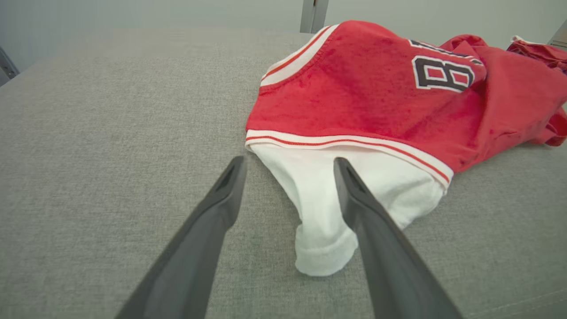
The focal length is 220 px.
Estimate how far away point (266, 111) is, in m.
0.196
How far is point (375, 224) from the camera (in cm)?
7.0
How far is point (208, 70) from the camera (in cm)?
26.1
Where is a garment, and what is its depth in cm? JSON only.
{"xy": [384, 100], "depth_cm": 17.6}
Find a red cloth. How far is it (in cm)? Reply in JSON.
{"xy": [369, 90], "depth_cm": 17.8}
